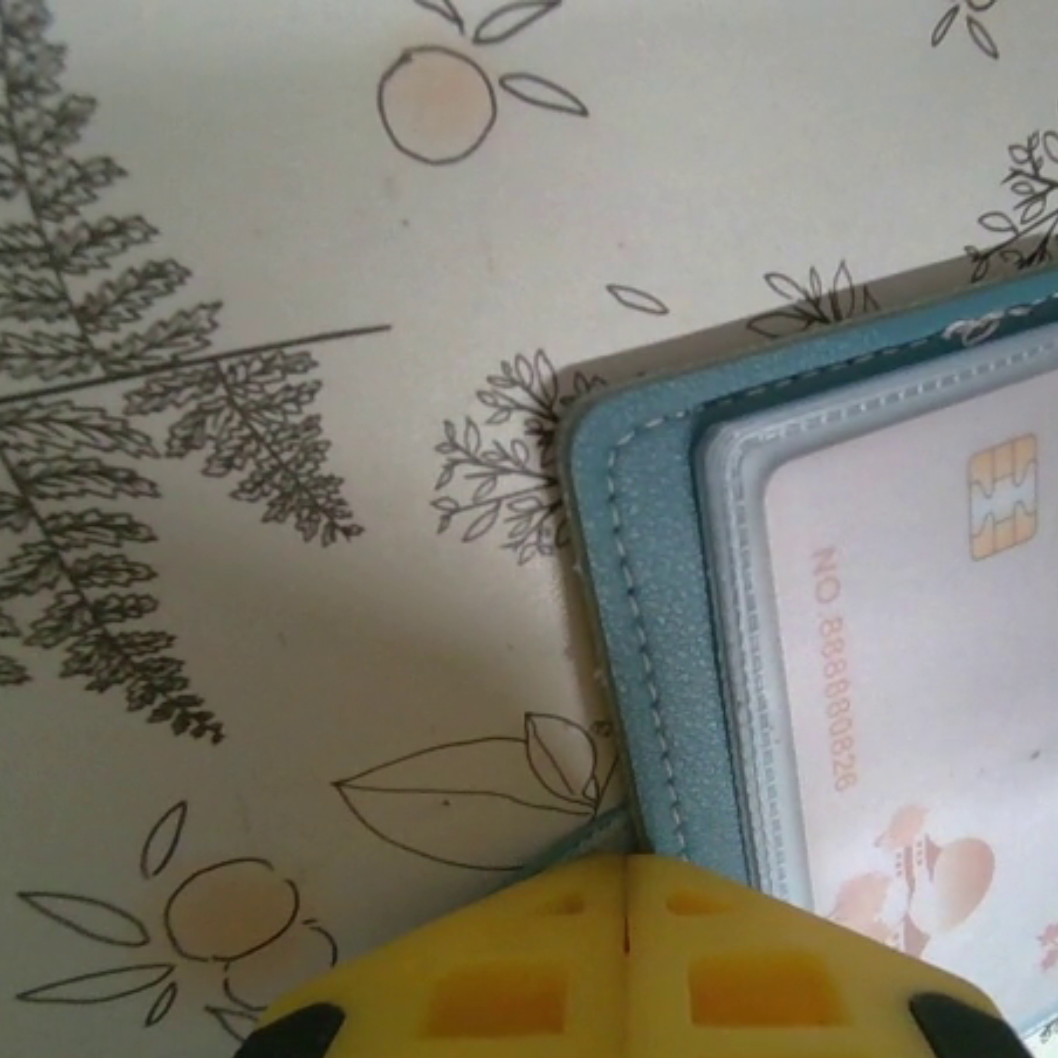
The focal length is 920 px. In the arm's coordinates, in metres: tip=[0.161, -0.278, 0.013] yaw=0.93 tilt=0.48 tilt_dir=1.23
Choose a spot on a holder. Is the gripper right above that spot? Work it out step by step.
Holder: at (635, 635)
Spot straight below the gripper: (617, 887)
Gap right in the image ≈ -0.001 m
Gap up in the image ≈ 0.031 m
Image right, in the arm's axes = (cos(yaw), sin(yaw)) = (cos(0.93), sin(0.93)) = (0.598, 0.802)
Image up, in the arm's axes = (-sin(yaw), cos(yaw)) = (-0.802, 0.598)
Move = gap right × image right + gap up × image up = -0.001 × (0.598, 0.802) + 0.031 × (-0.802, 0.598) = (-0.025, 0.018) m
New position = tip + move = (0.161, -0.278) + (-0.025, 0.018) = (0.136, -0.260) m
Length of the move = √((-0.025)² + 0.018²) = 0.031 m
Lined up (within 0.02 m)? 0.031 ≥ 0.02, so no
